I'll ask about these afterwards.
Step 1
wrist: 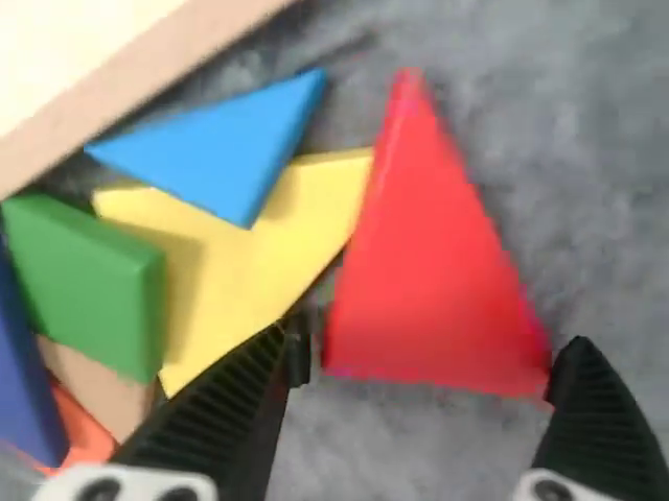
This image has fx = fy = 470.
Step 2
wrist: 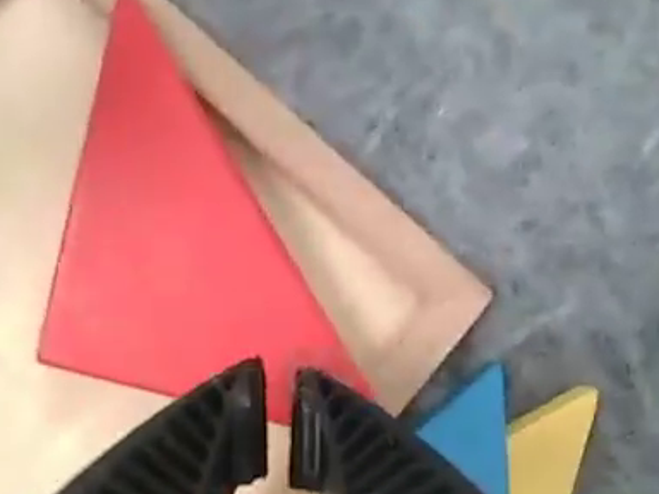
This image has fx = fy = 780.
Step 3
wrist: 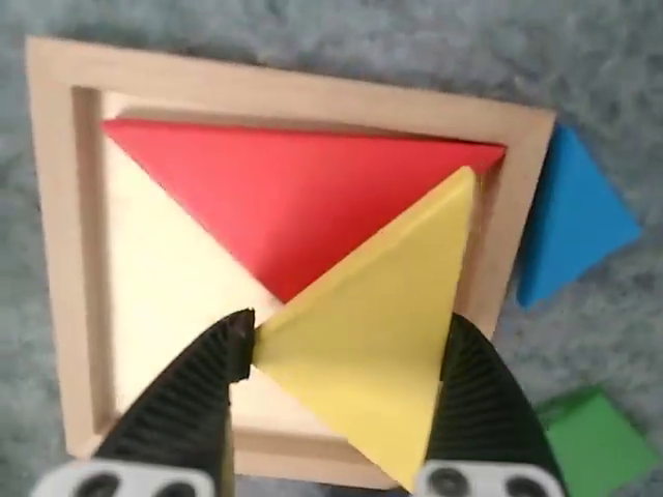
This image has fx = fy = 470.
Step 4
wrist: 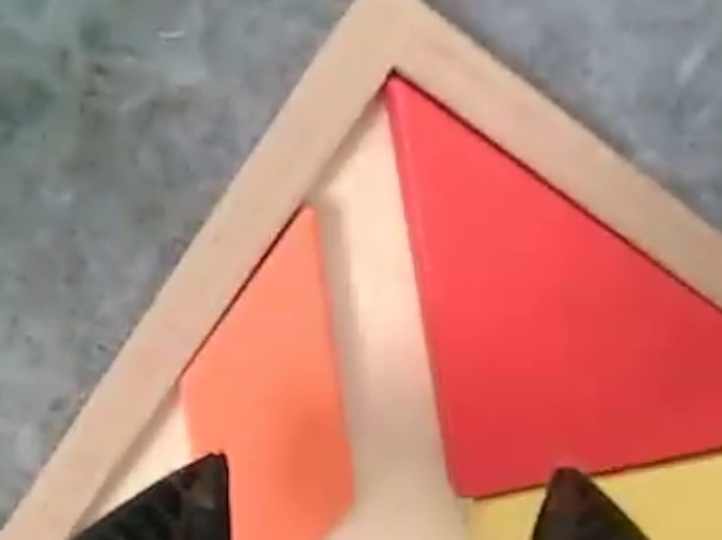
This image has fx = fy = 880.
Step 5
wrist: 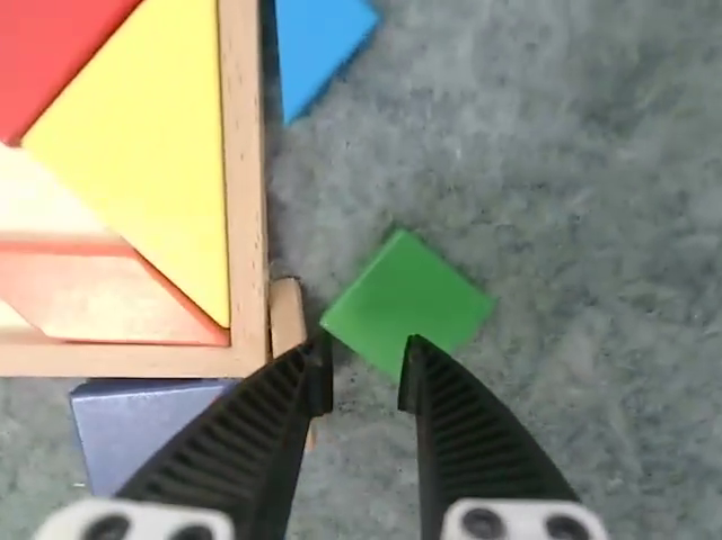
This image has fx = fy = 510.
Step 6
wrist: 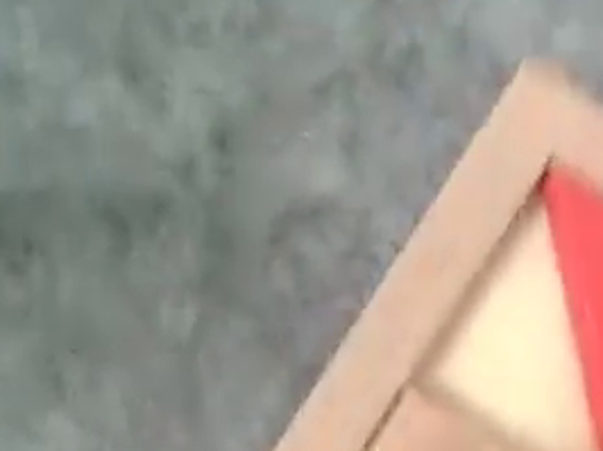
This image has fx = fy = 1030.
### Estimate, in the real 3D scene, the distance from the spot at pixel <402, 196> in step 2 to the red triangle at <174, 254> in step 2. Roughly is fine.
5 centimeters.

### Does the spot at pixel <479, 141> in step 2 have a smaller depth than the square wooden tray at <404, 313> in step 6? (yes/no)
No.

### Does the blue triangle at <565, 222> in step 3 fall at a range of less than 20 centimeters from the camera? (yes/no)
Yes.

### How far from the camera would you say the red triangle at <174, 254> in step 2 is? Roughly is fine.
14 centimeters.

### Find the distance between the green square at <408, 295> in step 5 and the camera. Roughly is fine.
14 centimeters.

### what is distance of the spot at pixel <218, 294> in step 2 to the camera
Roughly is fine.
14 centimeters.

